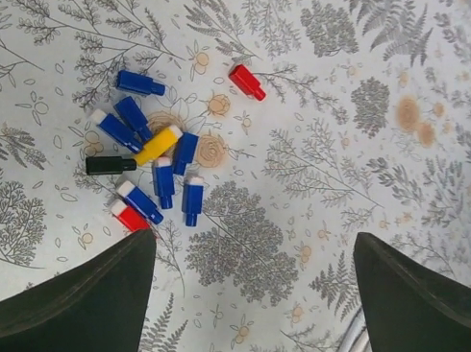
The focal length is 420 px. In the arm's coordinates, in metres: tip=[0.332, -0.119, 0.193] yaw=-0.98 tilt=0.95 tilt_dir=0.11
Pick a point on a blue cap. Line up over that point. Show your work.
Blue cap: pixel (127, 107)
Going straight down, the gripper lands at: (126, 200)
Gap right in the image ≈ 0.002 m
Gap up in the image ≈ 0.066 m
Image right, in the arm's axes = (cos(yaw), sin(yaw)) = (cos(-0.98), sin(-0.98)) = (0.557, -0.830)
Image up, in the arm's axes = (-sin(yaw), cos(yaw)) = (0.830, 0.557)
Move = gap right × image right + gap up × image up = 0.002 × (0.557, -0.830) + 0.066 × (0.830, 0.557) = (0.056, 0.035) m
New position = tip + move = (0.332, -0.119) + (0.056, 0.035) = (0.388, -0.084) m
Length of the move = √(0.056² + 0.035²) = 0.066 m
Already lined up (within 0.02 m)? 0.066 ≥ 0.02, so no
